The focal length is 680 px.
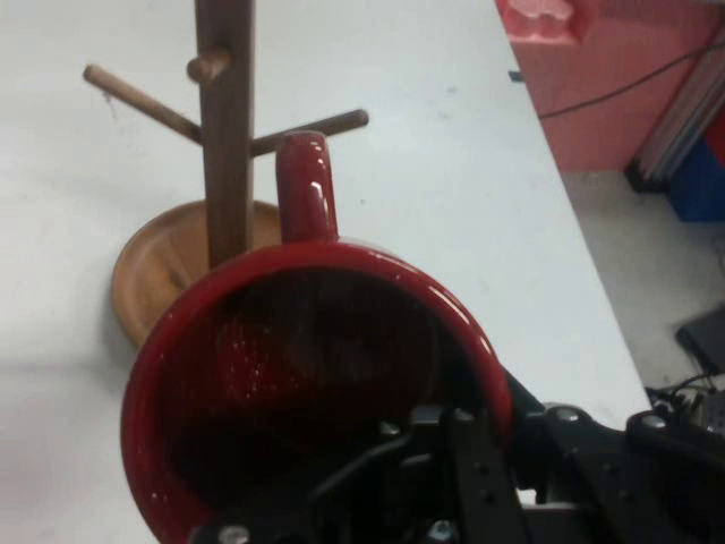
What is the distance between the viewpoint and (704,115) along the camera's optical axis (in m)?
1.312

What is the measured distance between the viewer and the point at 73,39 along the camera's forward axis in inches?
23.81

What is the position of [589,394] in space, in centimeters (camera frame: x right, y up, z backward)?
(14.9, -8.2, -45.5)

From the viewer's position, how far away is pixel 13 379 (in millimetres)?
402

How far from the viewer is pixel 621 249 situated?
1.363 metres

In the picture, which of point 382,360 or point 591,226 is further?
point 591,226

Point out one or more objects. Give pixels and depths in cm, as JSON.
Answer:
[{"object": "red mug", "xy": [307, 375], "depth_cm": 19.9}, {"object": "mug tree", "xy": [224, 149], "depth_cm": 34.1}]

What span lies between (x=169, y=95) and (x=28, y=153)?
4.84 inches

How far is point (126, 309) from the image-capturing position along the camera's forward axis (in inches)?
16.68

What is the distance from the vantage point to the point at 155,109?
33.3cm

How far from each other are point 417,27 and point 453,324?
23.95 inches

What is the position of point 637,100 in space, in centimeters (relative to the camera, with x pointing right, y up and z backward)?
(52.1, 32.7, -131.7)

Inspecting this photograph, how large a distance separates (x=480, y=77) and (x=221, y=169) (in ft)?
1.269

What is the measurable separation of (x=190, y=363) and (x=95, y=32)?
1.742 ft

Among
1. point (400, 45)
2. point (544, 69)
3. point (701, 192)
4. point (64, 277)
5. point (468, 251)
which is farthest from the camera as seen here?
point (701, 192)

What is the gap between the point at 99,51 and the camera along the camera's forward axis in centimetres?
60.0

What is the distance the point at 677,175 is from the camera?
1430 mm

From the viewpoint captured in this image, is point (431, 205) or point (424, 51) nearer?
point (431, 205)
